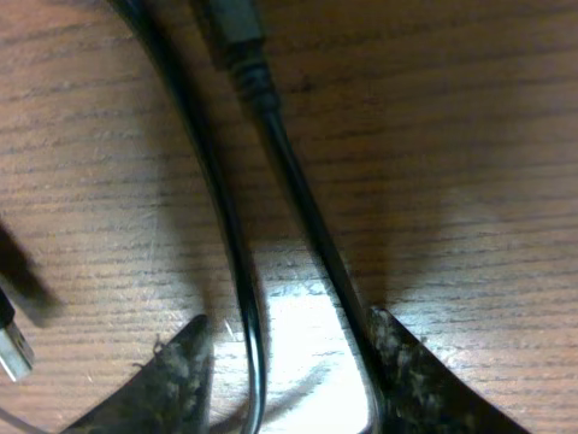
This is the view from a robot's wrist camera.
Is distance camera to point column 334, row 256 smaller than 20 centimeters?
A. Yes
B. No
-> A.
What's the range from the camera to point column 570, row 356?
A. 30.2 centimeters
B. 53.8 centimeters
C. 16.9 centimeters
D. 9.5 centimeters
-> D.
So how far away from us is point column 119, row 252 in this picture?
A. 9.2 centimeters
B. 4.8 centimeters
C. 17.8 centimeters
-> A.
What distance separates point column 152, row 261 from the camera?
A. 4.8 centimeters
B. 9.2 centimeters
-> B.
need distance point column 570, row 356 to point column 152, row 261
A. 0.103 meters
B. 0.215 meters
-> A.
